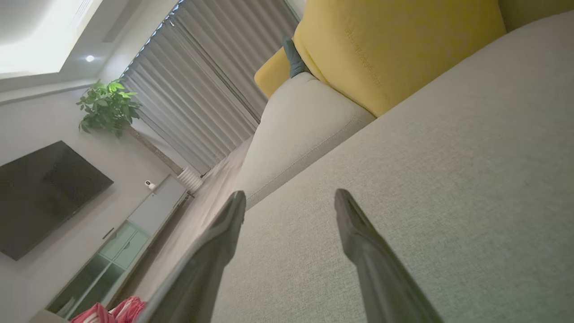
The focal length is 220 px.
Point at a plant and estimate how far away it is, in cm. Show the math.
Pixel: (108, 105)
Endpoints: (85, 132), (127, 89)
Apparent size = sqrt((127 - 85)^2 + (132 - 89)^2) = 60 px
Real size ≈ 81.8 cm
Depth = focal length * real size / apparent size = 220 * 81.8 / 60 = 299.9 cm
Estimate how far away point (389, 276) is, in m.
0.063
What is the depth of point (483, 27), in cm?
43.6
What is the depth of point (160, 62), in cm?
344.3
